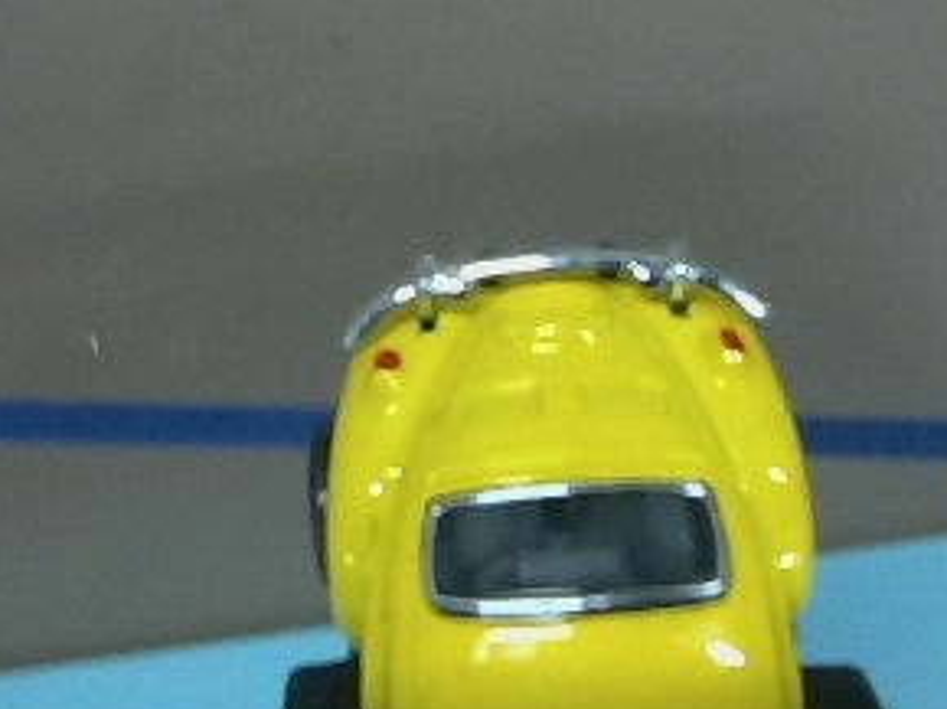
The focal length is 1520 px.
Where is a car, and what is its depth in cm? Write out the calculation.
Location: (563, 501)
Endpoints: (337, 619), (795, 619)
Span in pixels = 795 - 337 = 458 px
Real span ≈ 4.5 cm
Depth = focal length · real span / span in pixels = 1520 · 4.5 / 458 = 14.9 cm
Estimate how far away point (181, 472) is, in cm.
33.7
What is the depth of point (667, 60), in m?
0.324
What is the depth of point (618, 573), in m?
0.137
